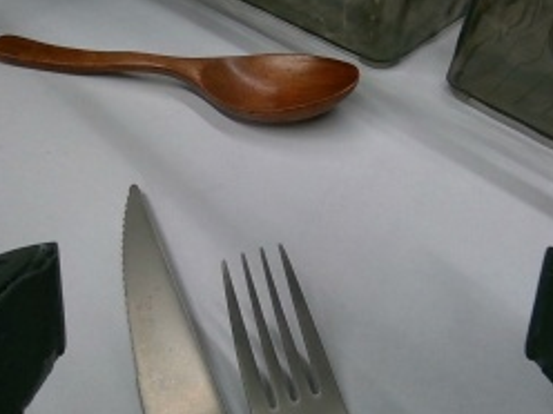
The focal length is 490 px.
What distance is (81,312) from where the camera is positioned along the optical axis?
0.143m

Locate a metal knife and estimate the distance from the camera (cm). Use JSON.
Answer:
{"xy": [163, 334], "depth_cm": 13.7}

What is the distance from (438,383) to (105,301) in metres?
0.098

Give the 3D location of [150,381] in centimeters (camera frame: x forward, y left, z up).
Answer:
(12.8, 3.4, -4.7)

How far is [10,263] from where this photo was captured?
7.0 centimetres

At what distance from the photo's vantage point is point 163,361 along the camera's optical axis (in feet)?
0.431

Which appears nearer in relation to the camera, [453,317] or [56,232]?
[453,317]

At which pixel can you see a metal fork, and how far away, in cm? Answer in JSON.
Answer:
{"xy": [297, 401], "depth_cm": 12.4}

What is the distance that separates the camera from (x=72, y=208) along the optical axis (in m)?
0.171

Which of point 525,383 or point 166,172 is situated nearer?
point 525,383

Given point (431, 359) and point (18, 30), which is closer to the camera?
point (431, 359)

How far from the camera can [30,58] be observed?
0.746 ft

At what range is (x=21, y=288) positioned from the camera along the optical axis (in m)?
0.066

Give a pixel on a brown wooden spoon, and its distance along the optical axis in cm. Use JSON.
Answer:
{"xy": [219, 72], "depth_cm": 20.1}

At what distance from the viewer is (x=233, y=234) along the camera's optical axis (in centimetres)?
16.2

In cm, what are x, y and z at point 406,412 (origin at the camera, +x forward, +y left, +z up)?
(12.4, -3.3, -5.3)

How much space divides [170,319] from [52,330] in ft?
0.217

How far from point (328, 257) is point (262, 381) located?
46 mm

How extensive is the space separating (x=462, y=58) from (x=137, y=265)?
0.145 m

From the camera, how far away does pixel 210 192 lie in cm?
17.4
